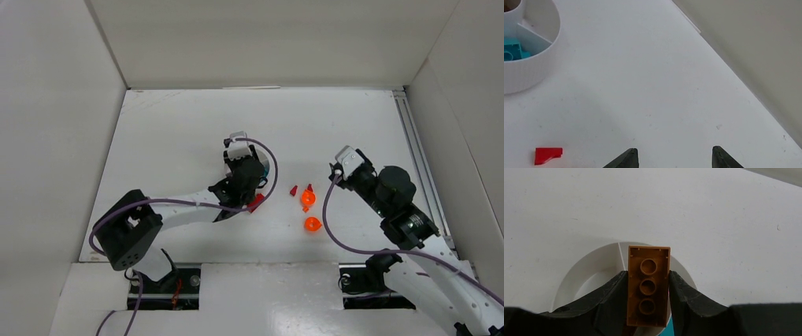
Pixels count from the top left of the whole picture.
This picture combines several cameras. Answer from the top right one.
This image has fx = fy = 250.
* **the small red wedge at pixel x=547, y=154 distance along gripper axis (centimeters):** 9.4
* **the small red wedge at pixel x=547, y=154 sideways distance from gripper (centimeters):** 17.1 to the left
